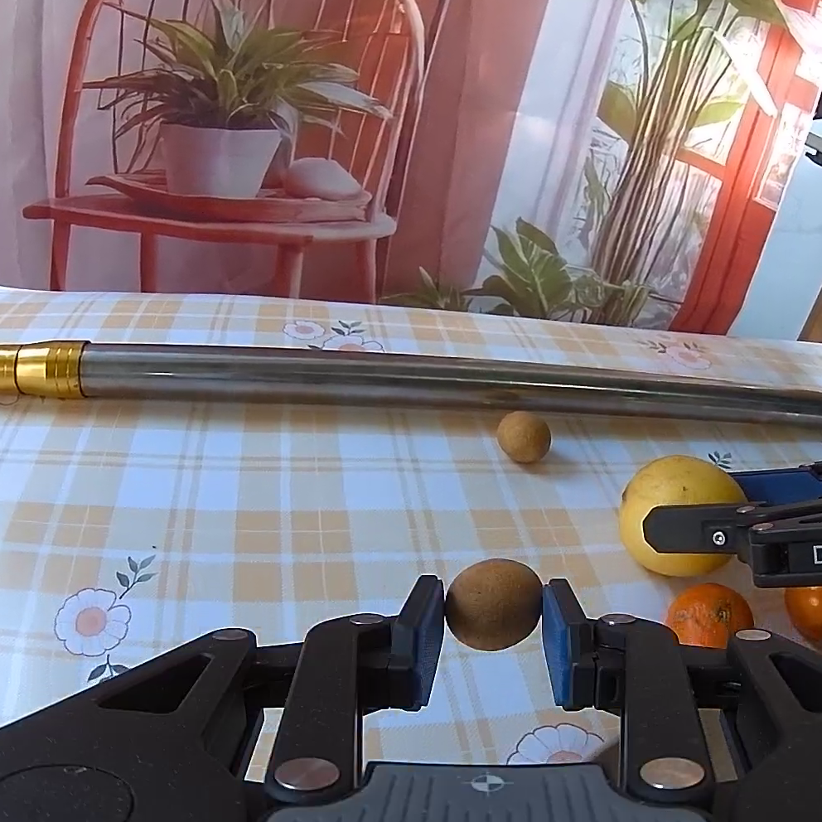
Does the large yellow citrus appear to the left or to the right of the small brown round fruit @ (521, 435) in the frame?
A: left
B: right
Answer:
B
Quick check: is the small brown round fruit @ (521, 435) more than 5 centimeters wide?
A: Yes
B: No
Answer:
B
